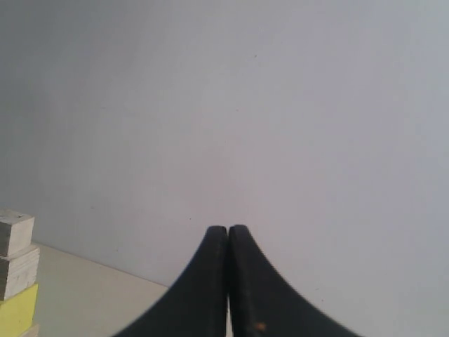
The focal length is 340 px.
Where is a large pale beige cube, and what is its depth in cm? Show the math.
Location: (16, 225)
Edge pixels: (17, 212), (17, 251)
Size in the image = 251 - 212 = 39 px
Actual size ~ 4.5 cm
Depth = focal length * actual size / size in the image = 340 * 4.5 / 39 = 39.2 cm
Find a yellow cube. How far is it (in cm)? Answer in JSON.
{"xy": [16, 309], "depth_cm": 41.8}
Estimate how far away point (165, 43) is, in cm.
74.6
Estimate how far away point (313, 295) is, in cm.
71.2
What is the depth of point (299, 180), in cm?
70.2
